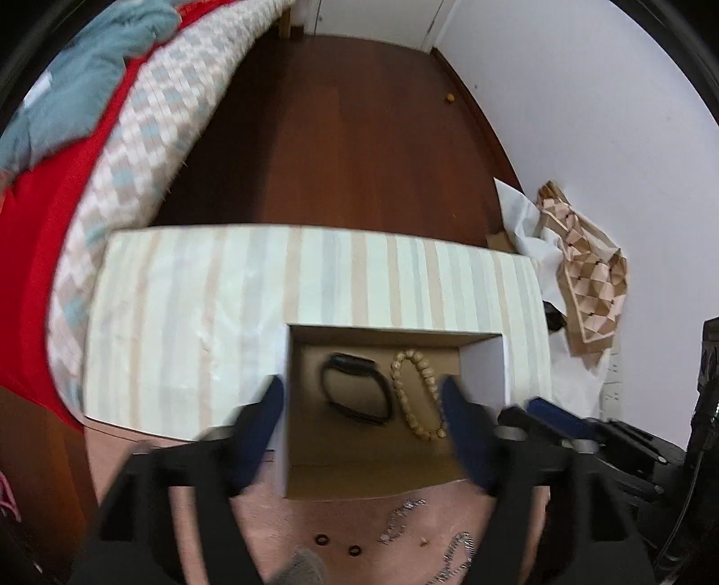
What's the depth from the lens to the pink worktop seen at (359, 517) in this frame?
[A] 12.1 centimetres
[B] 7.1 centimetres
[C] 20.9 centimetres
[C] 20.9 centimetres
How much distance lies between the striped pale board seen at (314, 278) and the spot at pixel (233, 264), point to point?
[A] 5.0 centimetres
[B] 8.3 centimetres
[B] 8.3 centimetres
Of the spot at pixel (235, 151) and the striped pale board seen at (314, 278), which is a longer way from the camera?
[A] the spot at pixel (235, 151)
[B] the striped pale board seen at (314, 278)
[A] the spot at pixel (235, 151)
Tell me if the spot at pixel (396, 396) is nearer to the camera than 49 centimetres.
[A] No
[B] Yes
[B] Yes
